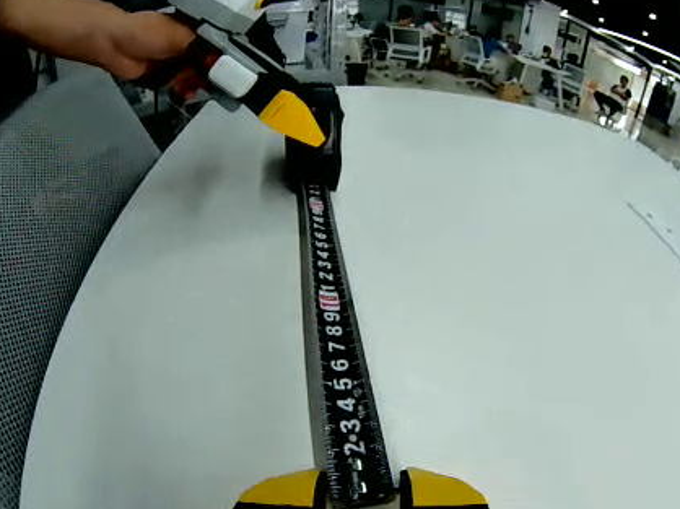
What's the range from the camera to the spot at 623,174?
381 mm.

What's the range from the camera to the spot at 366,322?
179 mm.

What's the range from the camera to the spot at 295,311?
186 mm.

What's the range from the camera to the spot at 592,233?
250 mm.

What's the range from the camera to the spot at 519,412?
136 mm.

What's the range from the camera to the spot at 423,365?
159 mm.

